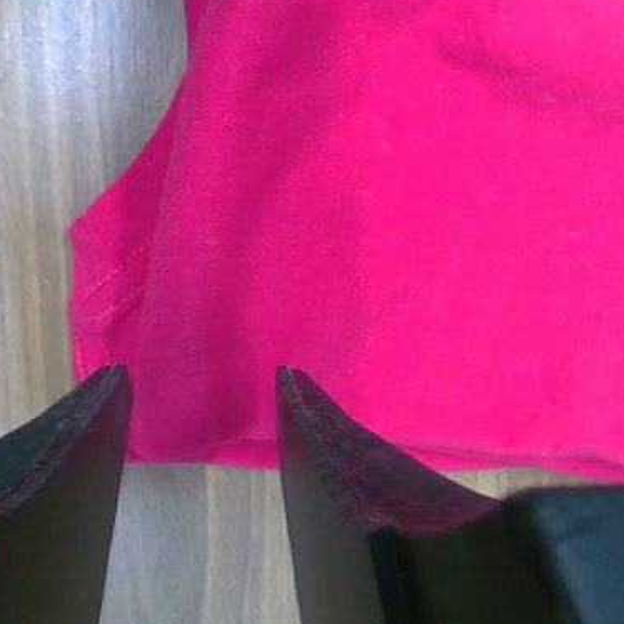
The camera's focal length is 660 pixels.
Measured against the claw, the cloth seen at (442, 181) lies right.
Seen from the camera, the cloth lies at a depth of 7.1 in.
